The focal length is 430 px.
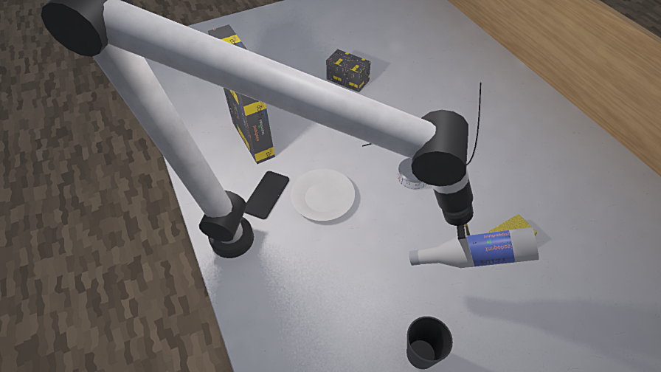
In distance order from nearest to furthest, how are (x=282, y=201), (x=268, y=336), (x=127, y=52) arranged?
(x=127, y=52)
(x=268, y=336)
(x=282, y=201)

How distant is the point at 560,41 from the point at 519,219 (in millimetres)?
598

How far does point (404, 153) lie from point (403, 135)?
0.108 feet

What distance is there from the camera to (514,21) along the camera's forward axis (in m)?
1.385

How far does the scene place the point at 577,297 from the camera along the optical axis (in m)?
0.931

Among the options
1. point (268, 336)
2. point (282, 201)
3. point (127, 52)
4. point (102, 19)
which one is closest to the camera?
point (102, 19)

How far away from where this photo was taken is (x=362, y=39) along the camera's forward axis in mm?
1503

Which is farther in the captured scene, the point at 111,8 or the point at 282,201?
the point at 282,201

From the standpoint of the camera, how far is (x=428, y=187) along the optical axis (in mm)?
1114

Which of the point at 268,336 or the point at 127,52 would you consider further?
the point at 268,336

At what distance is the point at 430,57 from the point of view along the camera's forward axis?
1436mm

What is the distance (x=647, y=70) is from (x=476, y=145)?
0.436 metres

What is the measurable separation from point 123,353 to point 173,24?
1.344 meters

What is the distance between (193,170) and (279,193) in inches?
13.20

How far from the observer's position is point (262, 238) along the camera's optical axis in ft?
3.373

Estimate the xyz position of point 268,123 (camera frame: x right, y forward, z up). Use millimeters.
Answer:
(-157, 1077, 157)

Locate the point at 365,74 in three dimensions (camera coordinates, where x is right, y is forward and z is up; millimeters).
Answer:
(108, 1320, 342)

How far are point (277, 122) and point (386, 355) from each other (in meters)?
0.714

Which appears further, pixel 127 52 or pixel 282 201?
pixel 282 201

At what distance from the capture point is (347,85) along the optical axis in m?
1.345

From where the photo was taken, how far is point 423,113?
1278mm

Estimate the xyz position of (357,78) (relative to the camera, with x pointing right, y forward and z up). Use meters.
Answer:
(0.082, 1.298, 0.325)

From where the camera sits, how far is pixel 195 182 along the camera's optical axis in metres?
0.809
